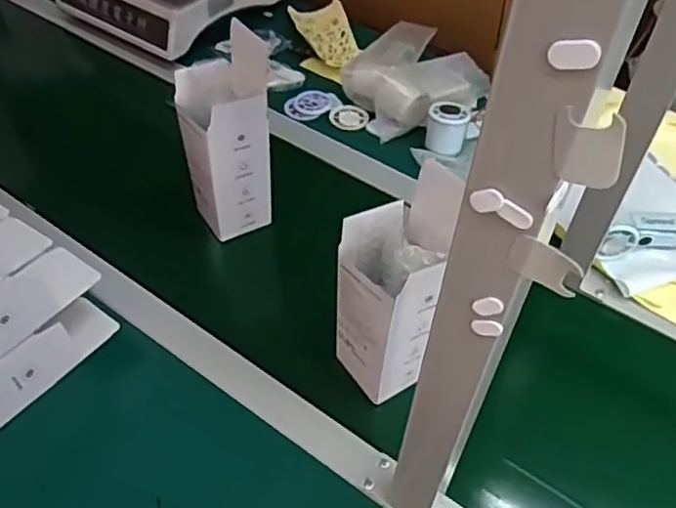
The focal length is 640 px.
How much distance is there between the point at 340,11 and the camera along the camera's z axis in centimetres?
112.2

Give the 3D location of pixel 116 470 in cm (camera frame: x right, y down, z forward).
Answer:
(-22.1, 21.6, 63.9)

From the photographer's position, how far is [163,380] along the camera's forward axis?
68.4cm

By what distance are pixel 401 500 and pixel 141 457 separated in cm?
27.7

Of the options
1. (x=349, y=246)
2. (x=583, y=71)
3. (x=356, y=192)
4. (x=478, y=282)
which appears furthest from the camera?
(x=356, y=192)

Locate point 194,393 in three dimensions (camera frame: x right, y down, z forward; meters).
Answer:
(-0.157, 0.153, 0.702)

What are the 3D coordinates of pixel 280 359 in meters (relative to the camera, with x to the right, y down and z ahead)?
(-0.086, 0.159, 0.967)

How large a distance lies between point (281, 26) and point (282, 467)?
73.8 cm

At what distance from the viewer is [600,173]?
24.5cm

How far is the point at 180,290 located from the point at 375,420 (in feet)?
1.658

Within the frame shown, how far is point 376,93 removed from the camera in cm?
90.7

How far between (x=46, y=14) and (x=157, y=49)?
310 millimetres

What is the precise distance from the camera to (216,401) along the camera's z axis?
0.717 m

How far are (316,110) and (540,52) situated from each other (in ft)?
2.433

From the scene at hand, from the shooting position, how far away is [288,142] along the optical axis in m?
0.884

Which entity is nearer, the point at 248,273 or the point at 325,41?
the point at 248,273

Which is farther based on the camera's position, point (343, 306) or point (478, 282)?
point (343, 306)

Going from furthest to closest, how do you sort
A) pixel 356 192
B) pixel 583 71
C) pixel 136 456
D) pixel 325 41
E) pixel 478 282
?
1. pixel 325 41
2. pixel 356 192
3. pixel 136 456
4. pixel 478 282
5. pixel 583 71

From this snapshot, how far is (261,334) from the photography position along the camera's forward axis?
37.74 inches

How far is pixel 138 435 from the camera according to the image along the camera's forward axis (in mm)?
659

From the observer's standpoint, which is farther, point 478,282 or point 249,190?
point 249,190

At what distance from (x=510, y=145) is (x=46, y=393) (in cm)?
54.5

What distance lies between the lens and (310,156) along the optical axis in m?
0.907
